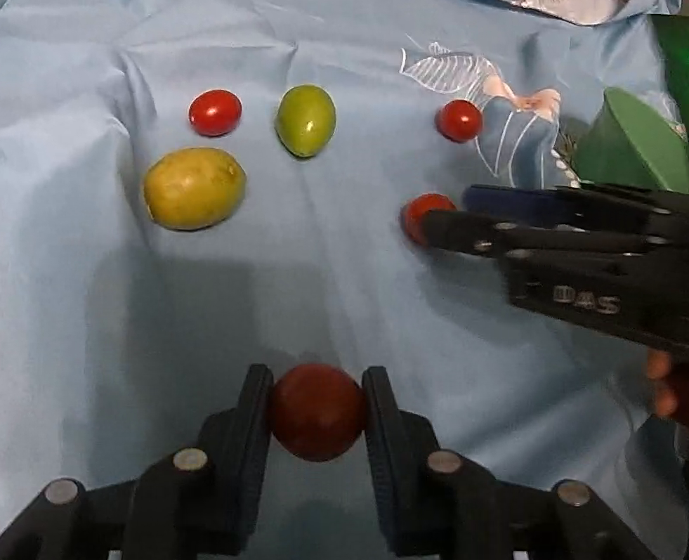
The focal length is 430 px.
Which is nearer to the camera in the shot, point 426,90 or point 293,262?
point 293,262

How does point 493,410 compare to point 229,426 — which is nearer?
point 229,426

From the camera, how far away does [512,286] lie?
0.441ft

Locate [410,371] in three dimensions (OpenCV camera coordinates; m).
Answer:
(0.029, 0.039, 0.182)

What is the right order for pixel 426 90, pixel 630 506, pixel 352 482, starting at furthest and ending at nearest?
pixel 426 90, pixel 630 506, pixel 352 482

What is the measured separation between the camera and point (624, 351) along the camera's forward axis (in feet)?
0.70

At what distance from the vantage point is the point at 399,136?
10.81 inches

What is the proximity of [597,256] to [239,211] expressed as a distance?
0.15 m

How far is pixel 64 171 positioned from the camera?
15.4 cm

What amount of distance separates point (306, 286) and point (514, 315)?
0.12m

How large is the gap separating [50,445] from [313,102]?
203 millimetres

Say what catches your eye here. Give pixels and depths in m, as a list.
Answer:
- red tomato [319, 411]: 0.102 m

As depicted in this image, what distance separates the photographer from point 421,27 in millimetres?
396

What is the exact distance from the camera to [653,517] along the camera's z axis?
0.574 ft

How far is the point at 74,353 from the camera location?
0.14 meters

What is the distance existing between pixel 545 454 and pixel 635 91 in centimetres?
74.6

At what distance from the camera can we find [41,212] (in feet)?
0.49

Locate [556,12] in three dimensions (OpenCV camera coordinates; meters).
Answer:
(0.346, -0.422, 0.529)
